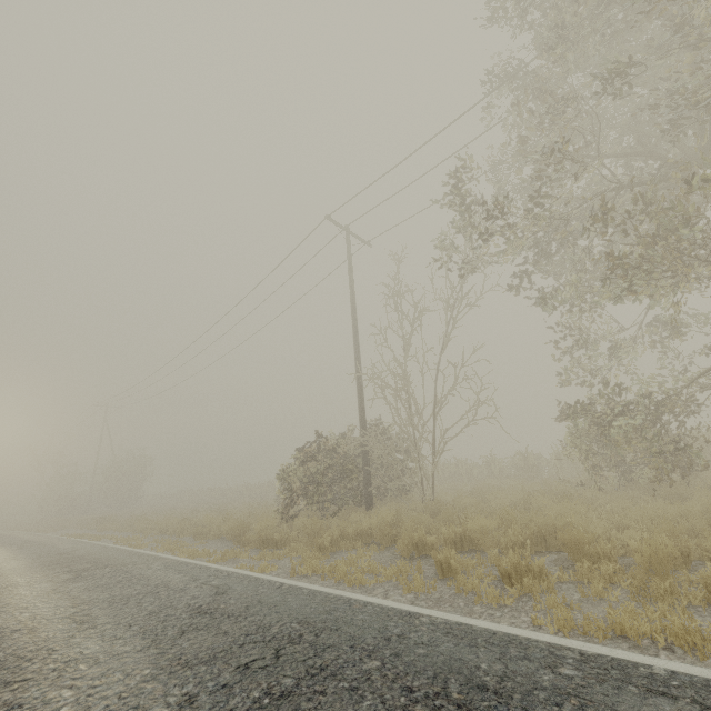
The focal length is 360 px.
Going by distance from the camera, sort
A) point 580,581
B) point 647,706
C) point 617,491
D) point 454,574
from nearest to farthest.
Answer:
point 647,706 < point 580,581 < point 454,574 < point 617,491

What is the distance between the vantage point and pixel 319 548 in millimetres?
7801

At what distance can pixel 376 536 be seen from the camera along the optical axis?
25.7 ft

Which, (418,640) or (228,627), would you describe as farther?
(228,627)

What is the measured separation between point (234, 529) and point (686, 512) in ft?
34.0

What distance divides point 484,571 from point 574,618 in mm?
1878

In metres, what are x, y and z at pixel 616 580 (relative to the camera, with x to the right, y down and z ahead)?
(3.21, 2.77, 4.38)

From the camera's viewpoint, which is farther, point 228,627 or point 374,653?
point 228,627

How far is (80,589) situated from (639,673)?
25.5 ft

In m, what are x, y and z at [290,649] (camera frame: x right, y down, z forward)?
(-0.57, 2.59, 3.14)

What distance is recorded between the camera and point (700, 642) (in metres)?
2.67

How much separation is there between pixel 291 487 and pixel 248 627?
8.11m

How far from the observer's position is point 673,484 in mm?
8602

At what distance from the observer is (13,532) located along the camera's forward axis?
80.3 feet

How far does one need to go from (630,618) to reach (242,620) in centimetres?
382

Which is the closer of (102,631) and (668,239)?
(102,631)

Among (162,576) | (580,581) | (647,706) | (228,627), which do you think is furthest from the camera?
(162,576)

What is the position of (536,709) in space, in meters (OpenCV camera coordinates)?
(1.06, 2.08, 2.09)

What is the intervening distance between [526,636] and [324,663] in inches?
67.6

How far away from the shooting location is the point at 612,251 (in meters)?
6.30

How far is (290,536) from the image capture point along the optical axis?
905 centimetres

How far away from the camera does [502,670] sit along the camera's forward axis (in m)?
2.53

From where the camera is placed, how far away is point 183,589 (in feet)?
17.9
